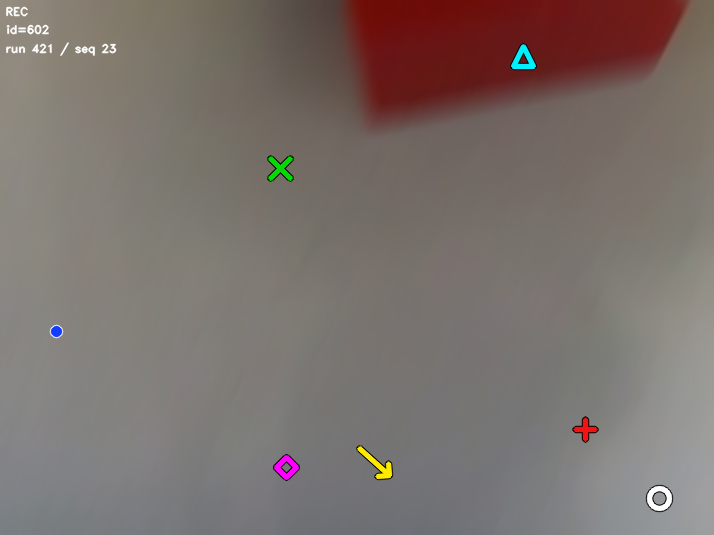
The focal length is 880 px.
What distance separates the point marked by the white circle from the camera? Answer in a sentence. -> The distance between the camera and the point marked by the white circle comes out to 8.1 centimeters.
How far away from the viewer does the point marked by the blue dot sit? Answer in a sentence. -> Along the camera's viewing axis, the point marked by the blue dot is 9.1 centimeters out.
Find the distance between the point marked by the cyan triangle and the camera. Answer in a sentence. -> The point marked by the cyan triangle appears at a camera distance of 8.1 centimeters.
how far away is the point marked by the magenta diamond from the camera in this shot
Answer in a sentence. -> The depth at the point marked by the magenta diamond is 8.5 centimeters.
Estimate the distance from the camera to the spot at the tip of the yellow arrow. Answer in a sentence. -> From the viewpoint of this photo, the spot at the tip of the yellow arrow is 8.4 centimeters away.
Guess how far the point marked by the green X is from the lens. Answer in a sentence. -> Measured from the camera, the point marked by the green X is 9.2 centimeters away.
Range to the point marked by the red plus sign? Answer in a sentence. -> From where the picture was taken, the point marked by the red plus sign is about 8.3 centimeters away.
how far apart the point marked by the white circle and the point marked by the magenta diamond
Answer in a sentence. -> Between the point marked by the white circle and the point marked by the magenta diamond, the distance is 3.6 centimeters.
